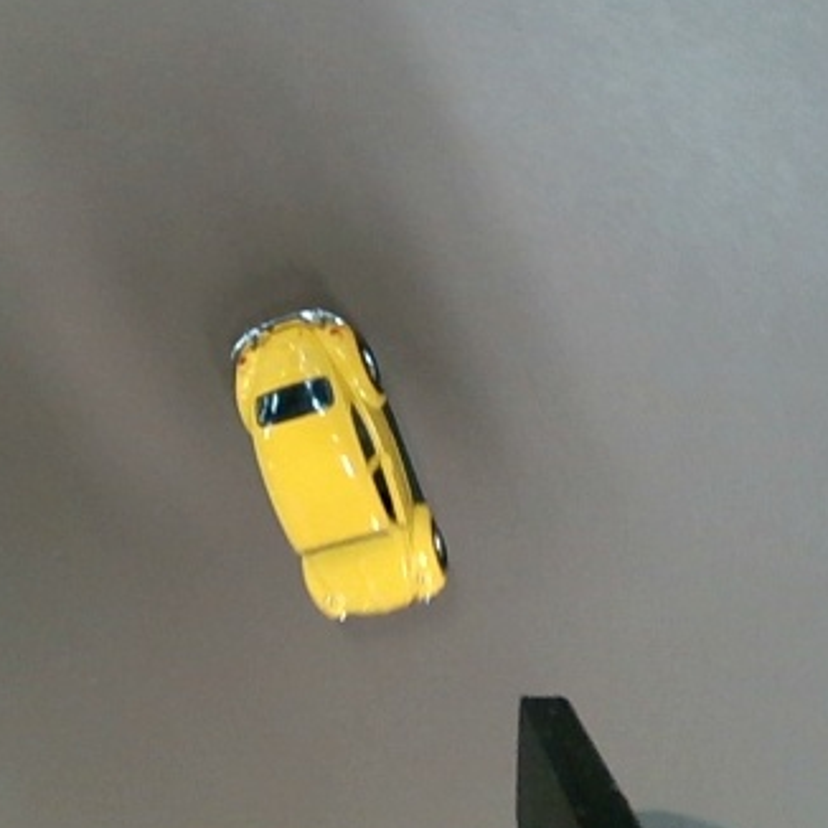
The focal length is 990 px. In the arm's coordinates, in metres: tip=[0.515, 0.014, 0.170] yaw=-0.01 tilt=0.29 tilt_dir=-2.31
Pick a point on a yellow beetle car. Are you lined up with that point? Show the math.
Yellow beetle car: pixel (339, 473)
Where the gripper would land: (356, 396)
Error right in the image ≈ -0.004 m
Error up in the image ≈ -0.022 m
Image right, in the arm's axes = (cos(yaw), sin(yaw)) = (cos(-0.01), sin(-0.01)) = (1.000, -0.010)
Image up, in the arm's axes = (-sin(yaw), cos(yaw)) = (0.010, 1.000)
Move = error right * image right + error up * image up = -0.004 * (1.000, -0.010) + (-0.022) * (0.010, 1.000) = (-0.004, -0.022) m
New position = tip + move = (0.515, 0.014) + (-0.004, -0.022) = (0.511, -0.008) m
Distance to move = sqrt((-0.004)^2 + (-0.022)^2) = 0.022 m
Lined up (within 0.02 m)? 0.022 >= 0.02, so no
